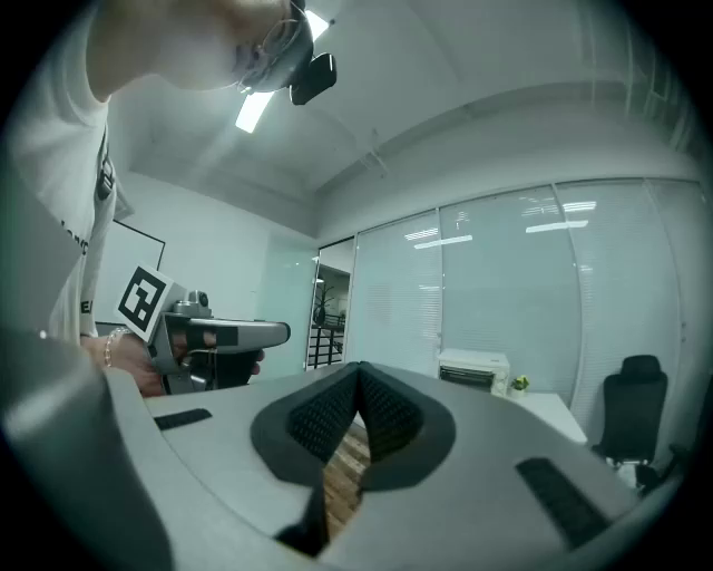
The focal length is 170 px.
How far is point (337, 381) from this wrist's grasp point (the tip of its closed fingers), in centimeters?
2.4

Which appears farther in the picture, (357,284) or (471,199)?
(357,284)

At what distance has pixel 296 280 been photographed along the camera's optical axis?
2.561 metres

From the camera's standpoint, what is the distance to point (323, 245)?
2.704 meters

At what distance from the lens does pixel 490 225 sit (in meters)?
1.097

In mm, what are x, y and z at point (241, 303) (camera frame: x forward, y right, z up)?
(1958, -1538, -258)

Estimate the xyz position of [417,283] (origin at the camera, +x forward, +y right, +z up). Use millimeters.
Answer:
(1489, 546, 5)

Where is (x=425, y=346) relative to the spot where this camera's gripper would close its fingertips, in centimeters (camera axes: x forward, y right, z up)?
(121.5, 57.8, -47.1)

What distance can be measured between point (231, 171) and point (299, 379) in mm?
3054

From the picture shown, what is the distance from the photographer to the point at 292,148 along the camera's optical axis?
1977 mm

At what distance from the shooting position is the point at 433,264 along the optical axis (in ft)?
4.625

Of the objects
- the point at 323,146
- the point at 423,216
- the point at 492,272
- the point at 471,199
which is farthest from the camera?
the point at 323,146

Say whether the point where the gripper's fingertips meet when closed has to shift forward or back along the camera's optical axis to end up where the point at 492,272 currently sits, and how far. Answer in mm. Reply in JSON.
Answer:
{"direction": "forward", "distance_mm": 943}

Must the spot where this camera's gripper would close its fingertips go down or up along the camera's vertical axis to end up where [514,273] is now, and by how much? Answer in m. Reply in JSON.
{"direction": "up", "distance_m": 0.128}

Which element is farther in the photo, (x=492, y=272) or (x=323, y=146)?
(x=323, y=146)

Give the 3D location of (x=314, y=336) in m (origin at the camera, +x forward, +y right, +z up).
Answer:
(2.714, -0.721, -0.873)

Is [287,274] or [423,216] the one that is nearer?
[423,216]

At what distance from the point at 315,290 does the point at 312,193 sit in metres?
1.802

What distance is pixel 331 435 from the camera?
0.074 m

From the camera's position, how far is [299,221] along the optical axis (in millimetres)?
2649

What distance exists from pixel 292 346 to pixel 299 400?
2702 mm

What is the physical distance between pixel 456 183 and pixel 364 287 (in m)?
1.447

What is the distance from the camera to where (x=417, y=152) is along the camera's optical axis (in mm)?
1709

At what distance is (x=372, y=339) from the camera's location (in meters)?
1.713

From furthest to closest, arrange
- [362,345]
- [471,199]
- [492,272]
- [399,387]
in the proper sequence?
1. [362,345]
2. [471,199]
3. [492,272]
4. [399,387]

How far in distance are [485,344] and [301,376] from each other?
1.367 meters

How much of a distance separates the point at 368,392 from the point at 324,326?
9.246 ft
